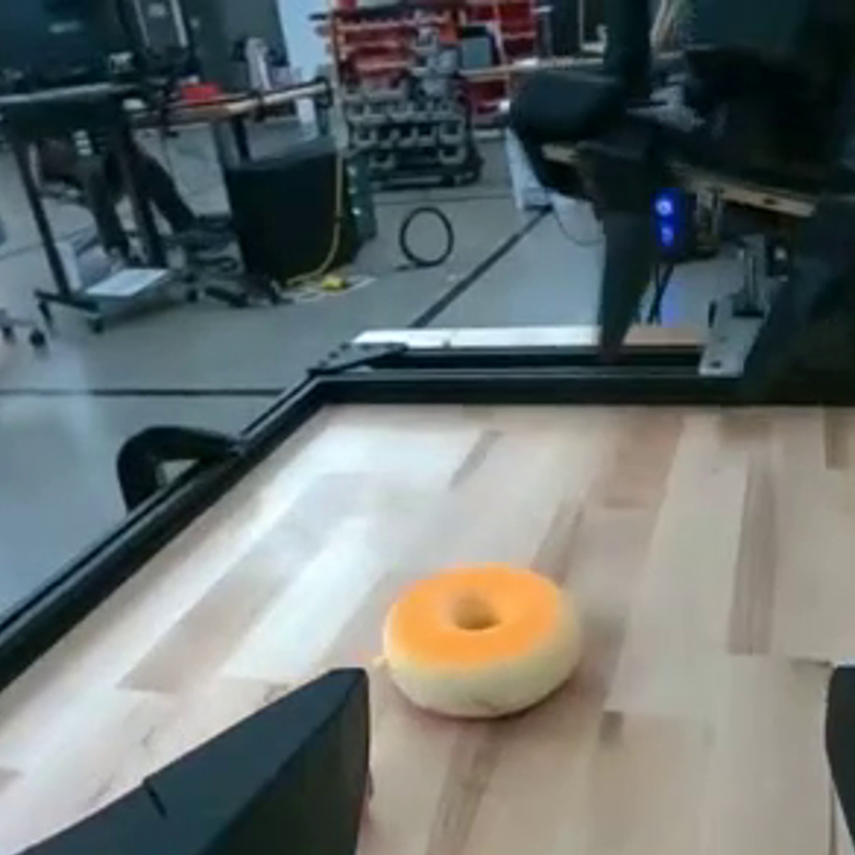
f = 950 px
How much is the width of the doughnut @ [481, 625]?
I'd say 3 inches.
